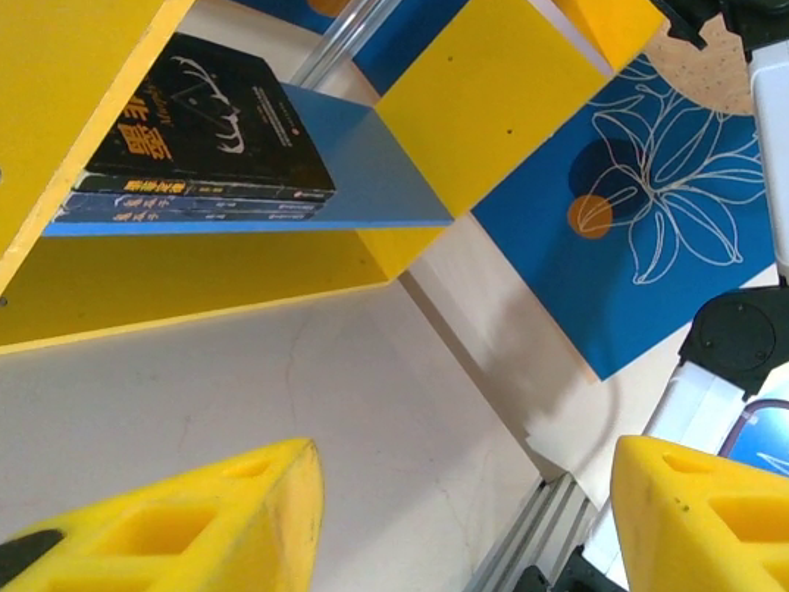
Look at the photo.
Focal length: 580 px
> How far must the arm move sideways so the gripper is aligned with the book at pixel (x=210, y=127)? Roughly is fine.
Left: 7 in
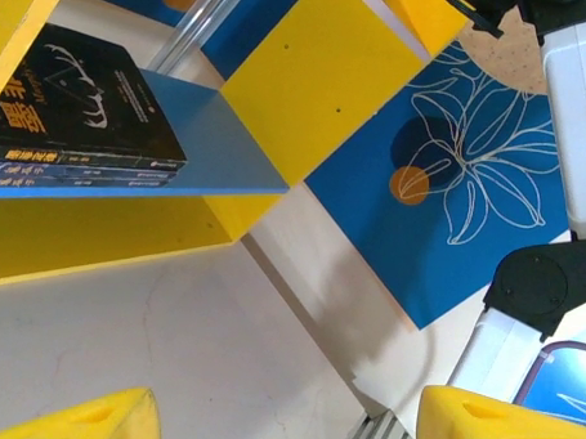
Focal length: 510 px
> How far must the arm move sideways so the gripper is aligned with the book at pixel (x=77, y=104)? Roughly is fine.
Left: 7 in
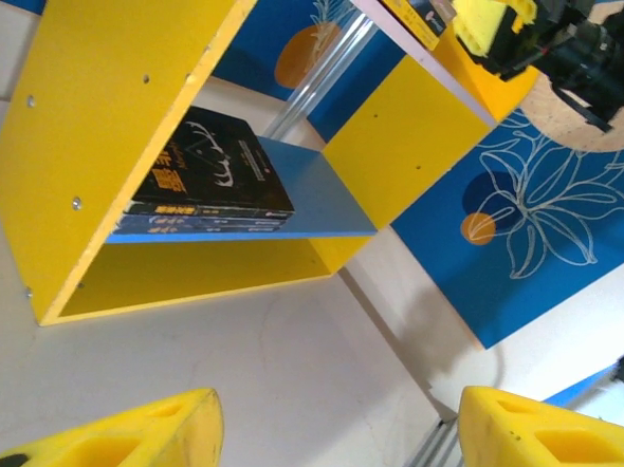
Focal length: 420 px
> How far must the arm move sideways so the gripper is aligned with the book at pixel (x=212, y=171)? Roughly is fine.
Left: 5 in
